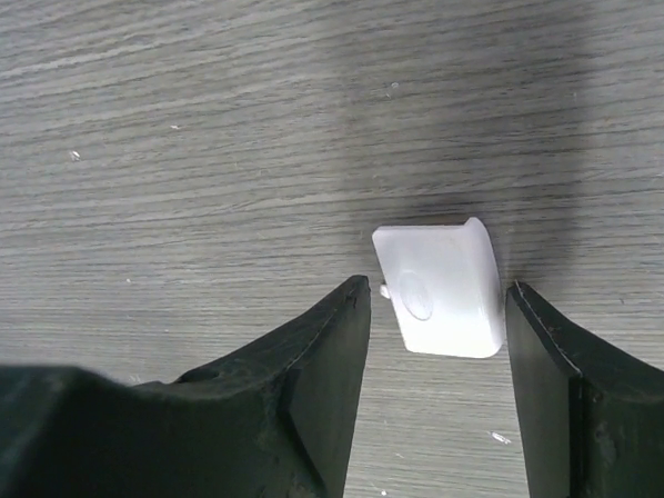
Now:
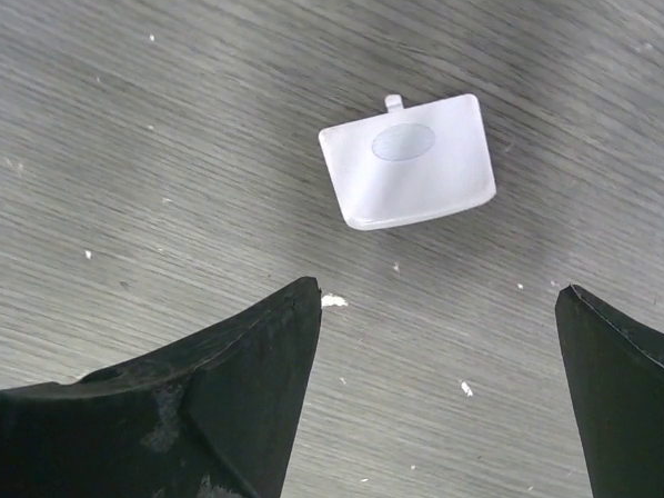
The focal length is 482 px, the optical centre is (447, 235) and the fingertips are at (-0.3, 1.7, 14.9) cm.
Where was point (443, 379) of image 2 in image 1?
[473, 434]
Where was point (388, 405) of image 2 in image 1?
[449, 466]
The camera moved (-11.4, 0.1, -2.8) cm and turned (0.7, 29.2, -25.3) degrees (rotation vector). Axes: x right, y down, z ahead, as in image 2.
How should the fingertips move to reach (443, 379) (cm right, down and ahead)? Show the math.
In image 1: (473, 434)
Lens distortion: small
Corrected for the turn = (473, 434) rotated by (-0.7, -29.2, 25.3) degrees = (107, 405)
Disparity in x = 107 - 443 = -336 px
Pixels from centre = 107 - 447 = -340 px
Depth = (focal length * move right - pixels from centre * move ahead) / disparity = (482 * (-11.4) - (-340) * (-2.8)) / (-336) = (-5494.8 - 952) / (-336) = -6446.8 / (-336) = 19.2 cm
Right of the camera = (x - centre x) * depth / focal length = (443 - 447) * 19.2 / 482 = -0.2 cm
Down from the camera = (y - centre y) * depth / focal length = (379 - 235) * 19.2 / 482 = 5.7 cm
Offset = (right, down, depth) - fingertips = (-0.2, 5.7, 19.2) - (-0.3, 1.7, 14.9) = (0.1, 4.0, 4.3) cm
Is that point where the fingertips would close? no
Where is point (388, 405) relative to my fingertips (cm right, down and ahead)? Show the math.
In image 1: (449, 466)
Lens distortion: small
Corrected for the turn = (449, 466) rotated by (-0.7, -29.2, 25.3) degrees = (55, 434)
Disparity in x = 55 - 388 = -333 px
Pixels from centre = 55 - 447 = -392 px
Depth = (focal length * move right - pixels from centre * move ahead) / disparity = (482 * (-11.4) - (-392) * (-2.8)) / (-333) = (-5494.8 - 1097.6) / (-333) = -6592.4 / (-333) = 19.8 cm
Right of the camera = (x - centre x) * depth / focal length = (388 - 447) * 19.8 / 482 = -2.4 cm
Down from the camera = (y - centre y) * depth / focal length = (405 - 235) * 19.8 / 482 = 7.0 cm
Offset = (right, down, depth) - fingertips = (-2.4, 7.0, 19.8) - (-0.3, 1.7, 14.9) = (-2.1, 5.3, 4.9) cm
Is that point where the fingertips would close? no
